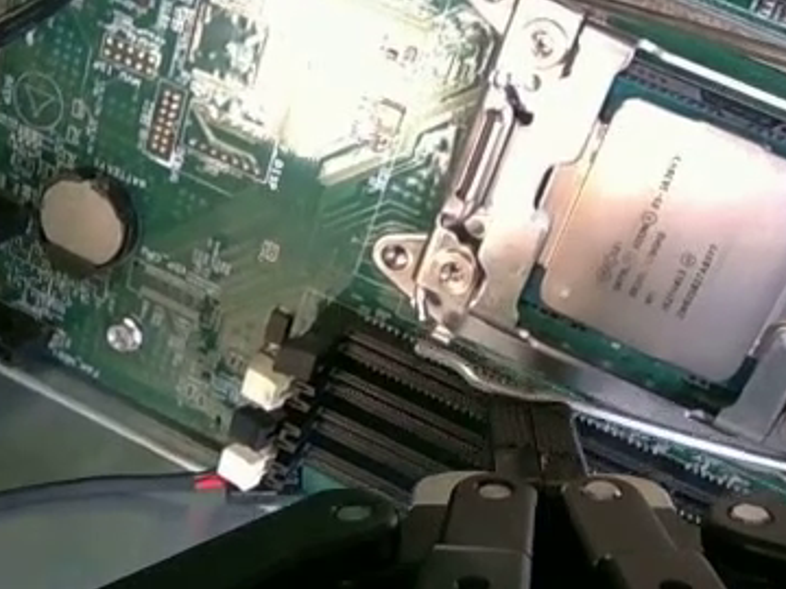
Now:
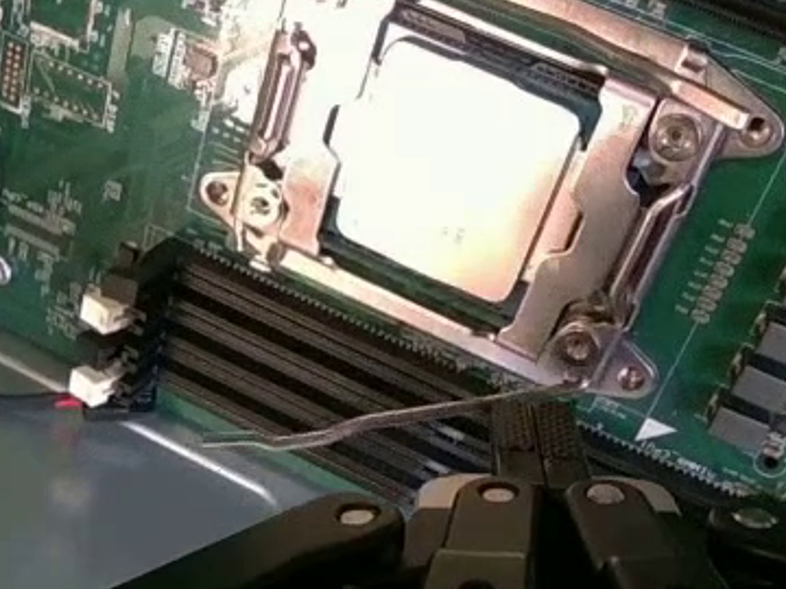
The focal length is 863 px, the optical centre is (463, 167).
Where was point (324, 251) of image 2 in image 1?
[521, 323]
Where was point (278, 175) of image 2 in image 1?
[474, 239]
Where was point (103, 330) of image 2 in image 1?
[267, 406]
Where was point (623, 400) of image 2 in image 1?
out of view
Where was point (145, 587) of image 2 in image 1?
on the gripper
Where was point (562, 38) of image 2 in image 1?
out of view
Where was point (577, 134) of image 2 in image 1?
out of view
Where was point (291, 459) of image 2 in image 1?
hidden
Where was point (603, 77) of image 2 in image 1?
out of view
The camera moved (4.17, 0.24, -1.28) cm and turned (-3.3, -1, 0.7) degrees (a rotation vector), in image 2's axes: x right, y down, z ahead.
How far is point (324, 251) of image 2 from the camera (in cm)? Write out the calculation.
Match in image 1: (521, 323)
Lens distortion: small
Without the rotation = (521, 323) rotated by (3.3, 1, -0.7) degrees = (537, 272)
Parallax in x = 537 − 324 = 213 px
Pixels from centre = 537 − 463 = 74 px
Depth = (focal length × move right − pixels from centre × move ahead) / parallax = (863 × 4.17 − 74 × (-1.28)) / 213 = (3598.71 − (-94.72)) / 213 = 3693.43 / 213 = 17.3 cm
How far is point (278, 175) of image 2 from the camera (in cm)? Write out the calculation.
Match in image 1: (474, 239)
Lens distortion: small
Without the rotation = (474, 239) rotated by (3.3, 1, -0.7) degrees = (490, 189)
Parallax in x = 490 − 278 = 212 px
Pixels from centre = 490 − 463 = 27 px
Depth = (focal length × move right − pixels from centre × move ahead) / parallax = (863 × 4.17 − 27 × (-1.28)) / 212 = (3598.71 − (-34.56)) / 212 = 3633.27 / 212 = 17.1 cm
